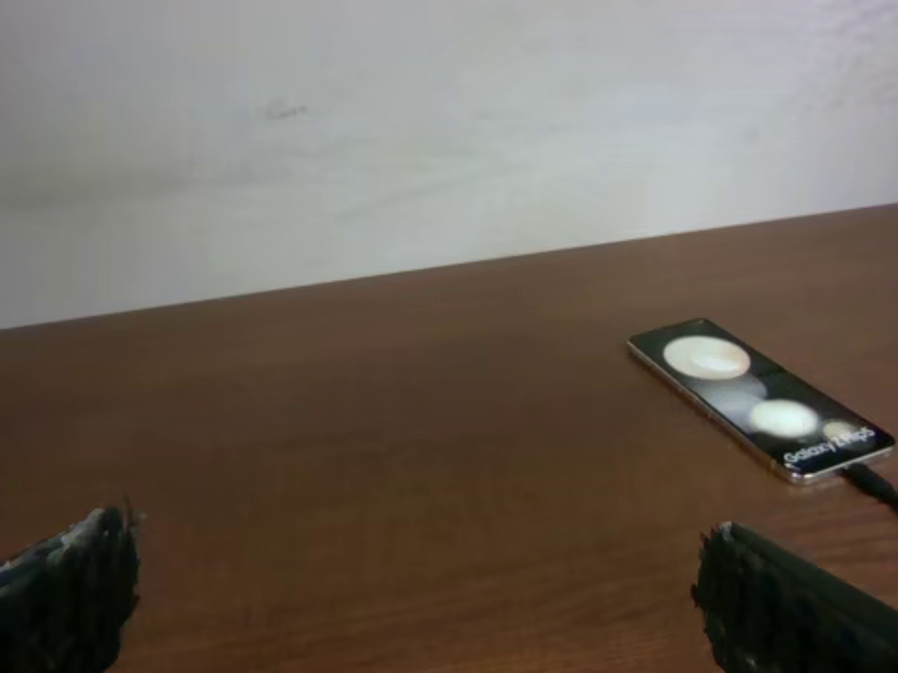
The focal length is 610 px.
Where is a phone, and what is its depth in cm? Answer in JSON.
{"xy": [809, 436], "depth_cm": 34.9}
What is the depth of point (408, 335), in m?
0.513
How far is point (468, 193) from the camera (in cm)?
60.0
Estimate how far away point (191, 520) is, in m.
0.351
